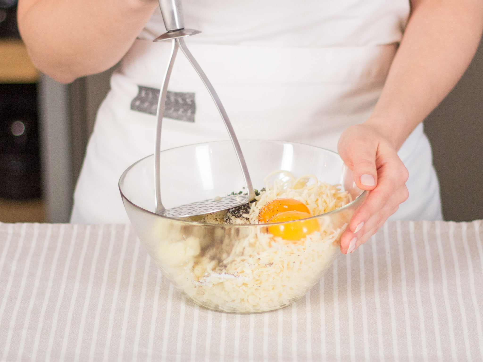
Depth estimate for the masher perforated plate, please.
[A] 29.0 in [B] 49.4 in
[A]
How much distance separates the camera from the glass mixing bowl @ (x=235, y=246)?
[A] 25.2 in [B] 142.4 in [C] 44.9 in [D] 79.9 in
[A]
How far away does the rim of glass bowl @ (x=233, y=224) sit from the point where this was shot?
[A] 24.7 in [B] 116.2 in [C] 53.6 in [D] 11.4 in
[A]
Estimate the camera's range to point (x=172, y=122).
[A] 21.4 in [B] 67.4 in [C] 38.0 in [D] 119.7 in
[C]
What's the camera depth reading for point (x=421, y=215)?
[A] 18.9 in [B] 9.0 in [C] 39.3 in
[C]
